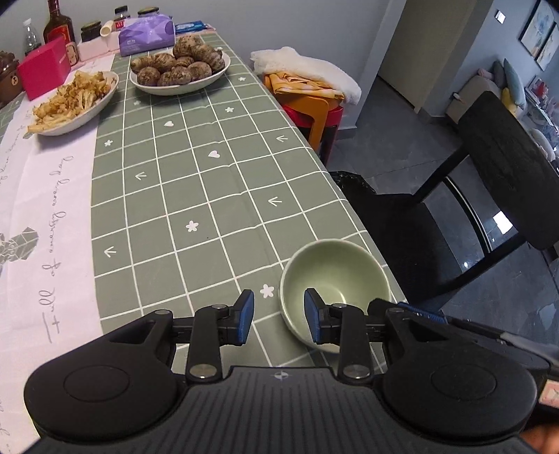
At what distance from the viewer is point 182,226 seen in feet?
0.90

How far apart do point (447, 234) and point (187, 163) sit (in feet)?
5.03

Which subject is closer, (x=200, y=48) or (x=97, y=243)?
(x=97, y=243)

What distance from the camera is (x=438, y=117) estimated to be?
1.92 m

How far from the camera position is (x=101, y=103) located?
12.36 inches

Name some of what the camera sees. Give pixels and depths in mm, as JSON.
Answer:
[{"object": "empty pale green ceramic bowl", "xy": [335, 279], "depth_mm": 257}]

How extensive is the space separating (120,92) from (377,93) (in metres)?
2.21

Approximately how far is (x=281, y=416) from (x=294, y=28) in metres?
1.14

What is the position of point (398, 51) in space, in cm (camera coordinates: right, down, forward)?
(111.5, -171.8, 182.1)

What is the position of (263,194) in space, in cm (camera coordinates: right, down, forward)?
(-2.0, -4.6, 30.9)

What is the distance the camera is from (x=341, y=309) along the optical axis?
102 millimetres

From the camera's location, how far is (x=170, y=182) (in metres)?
0.30

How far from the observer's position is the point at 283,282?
20.7cm

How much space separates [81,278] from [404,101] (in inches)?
104.05

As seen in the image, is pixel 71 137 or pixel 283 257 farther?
pixel 71 137

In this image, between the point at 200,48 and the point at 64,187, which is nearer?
the point at 64,187

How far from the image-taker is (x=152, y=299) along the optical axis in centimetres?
23.1

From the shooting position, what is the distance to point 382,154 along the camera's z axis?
153.8 centimetres
